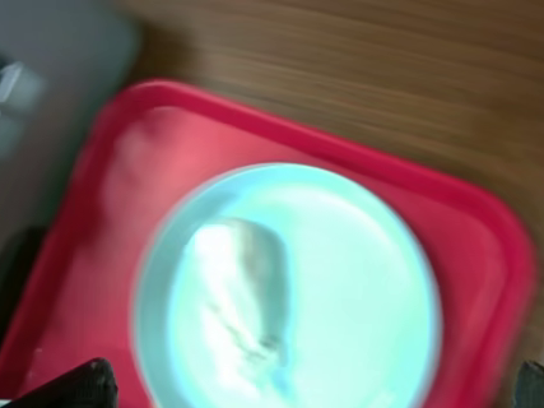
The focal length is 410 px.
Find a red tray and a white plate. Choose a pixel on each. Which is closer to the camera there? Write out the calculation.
Red tray: pixel (173, 135), depth ≈ 29.1 cm
White plate: pixel (363, 307), depth ≈ 24.8 cm
Compare the depths: 24.8 < 29.1
Answer: white plate
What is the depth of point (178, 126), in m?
0.29
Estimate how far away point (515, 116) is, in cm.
25.2
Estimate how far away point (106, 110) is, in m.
0.29
